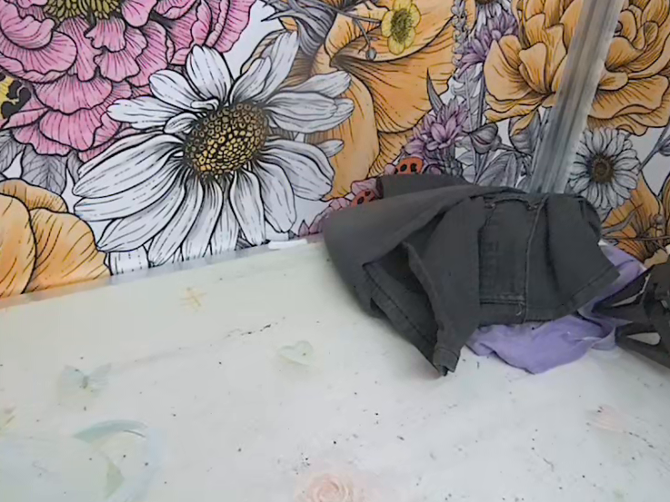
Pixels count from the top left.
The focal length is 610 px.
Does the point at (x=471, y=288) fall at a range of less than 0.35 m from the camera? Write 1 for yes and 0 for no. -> 0
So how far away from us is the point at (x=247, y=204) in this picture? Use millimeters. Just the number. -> 755
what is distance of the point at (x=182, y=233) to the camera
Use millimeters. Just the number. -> 727
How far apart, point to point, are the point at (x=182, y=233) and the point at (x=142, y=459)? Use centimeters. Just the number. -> 30.0
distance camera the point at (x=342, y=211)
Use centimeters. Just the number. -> 84.2
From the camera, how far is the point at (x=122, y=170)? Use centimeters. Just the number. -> 65.4
